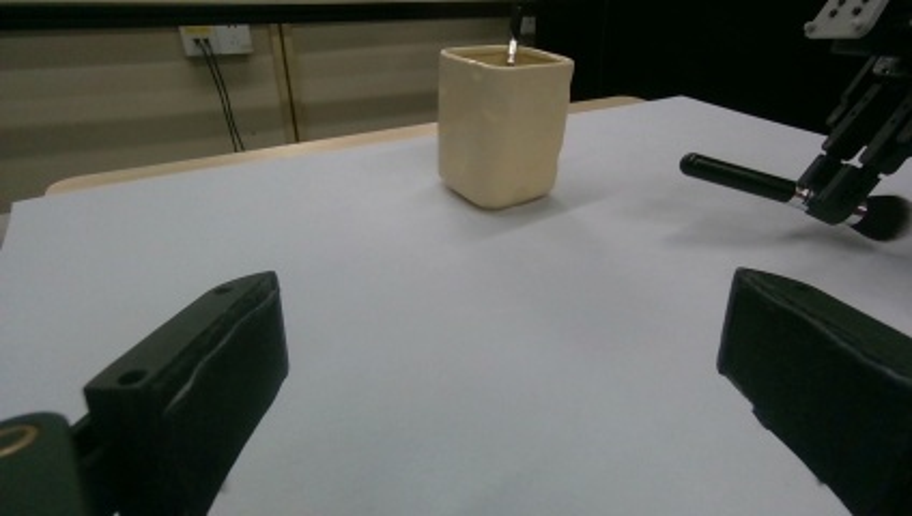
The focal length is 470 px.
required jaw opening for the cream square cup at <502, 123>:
9.6 centimetres
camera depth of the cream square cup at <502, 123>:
32.3 centimetres
